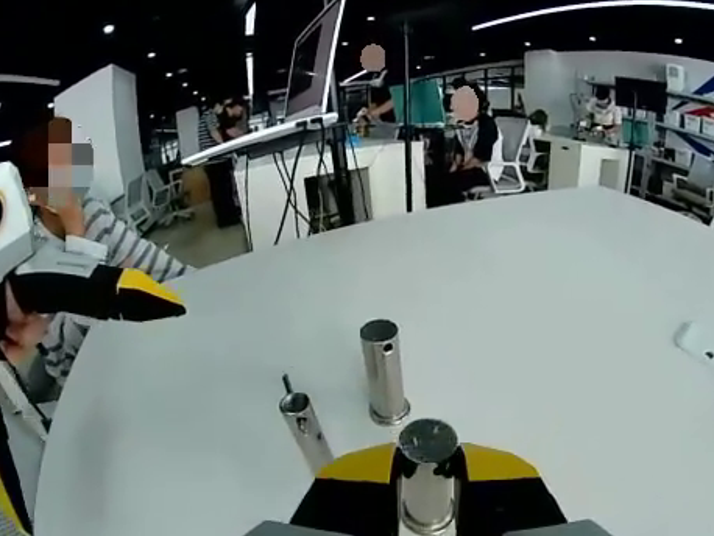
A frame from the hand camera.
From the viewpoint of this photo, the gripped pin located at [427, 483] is 10 cm away.
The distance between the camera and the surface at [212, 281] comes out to 41 cm.
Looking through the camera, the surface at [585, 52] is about 361 cm away.
